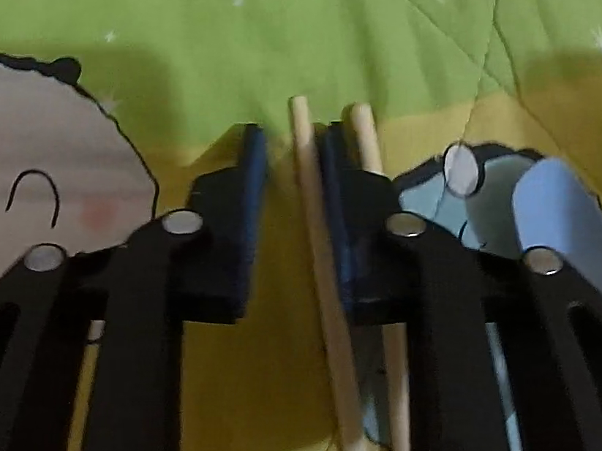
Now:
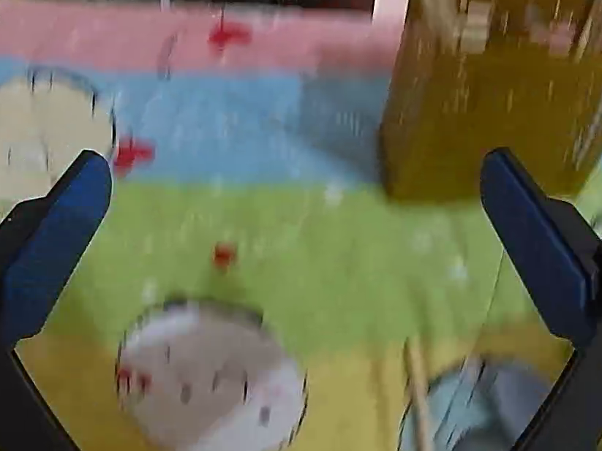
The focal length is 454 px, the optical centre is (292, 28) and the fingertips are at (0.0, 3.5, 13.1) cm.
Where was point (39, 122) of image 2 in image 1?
out of view
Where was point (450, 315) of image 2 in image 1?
[414, 49]
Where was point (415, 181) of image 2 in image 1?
out of view
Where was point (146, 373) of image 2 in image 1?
out of view
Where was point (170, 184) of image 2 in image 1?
out of view
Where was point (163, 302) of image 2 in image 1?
out of view
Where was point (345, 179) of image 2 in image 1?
out of view
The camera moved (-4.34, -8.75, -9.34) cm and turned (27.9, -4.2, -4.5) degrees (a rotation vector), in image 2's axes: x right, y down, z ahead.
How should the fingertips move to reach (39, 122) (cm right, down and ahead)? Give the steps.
Same point in image 1: out of view, so can't triangulate
Depth ≈ 30.7 cm
Right of the camera ≈ -19.7 cm
Down from the camera ≈ 7.3 cm
From the fingertips = (right, down, depth) - fingertips = (-19.7, 7.3, 30.7) - (0.0, 3.5, 13.1) = (-19.7, 3.8, 17.6) cm
Between the fingers? no
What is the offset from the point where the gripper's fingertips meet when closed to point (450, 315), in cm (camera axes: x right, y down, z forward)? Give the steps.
Same point in image 1: (414, 49)
Lens distortion: too large to triangulate
Depth ≈ 20.4 cm
Right of the camera ≈ 8.8 cm
Down from the camera ≈ 16.0 cm
From the fingertips = (right, down, depth) - fingertips = (8.8, 16.0, 20.4) - (0.0, 3.5, 13.1) = (8.8, 12.5, 7.3) cm
Between the fingers? no
